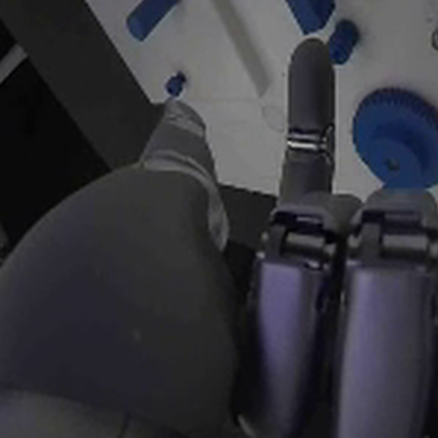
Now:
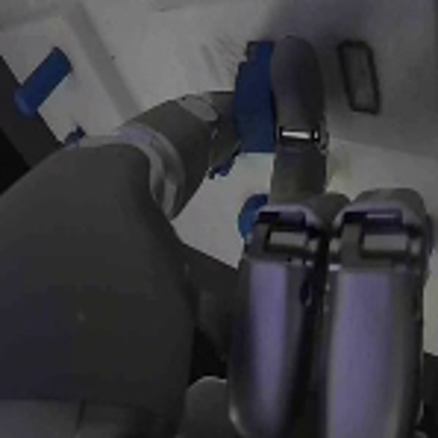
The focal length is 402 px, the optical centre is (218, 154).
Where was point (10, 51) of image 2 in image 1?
[111, 1]
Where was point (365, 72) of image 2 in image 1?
out of view
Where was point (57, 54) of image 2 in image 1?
out of view
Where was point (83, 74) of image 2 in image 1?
out of view
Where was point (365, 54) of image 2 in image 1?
out of view
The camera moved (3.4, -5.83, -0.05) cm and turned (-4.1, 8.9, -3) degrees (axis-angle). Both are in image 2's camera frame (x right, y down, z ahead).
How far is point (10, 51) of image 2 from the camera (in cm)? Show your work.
Same point in image 1: (111, 1)
Lens distortion: too large to triangulate
Estimated depth ≈ 28.9 cm
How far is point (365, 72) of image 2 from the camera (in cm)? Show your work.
Same point in image 1: out of view, so can't triangulate
Estimated depth ≈ 12.0 cm
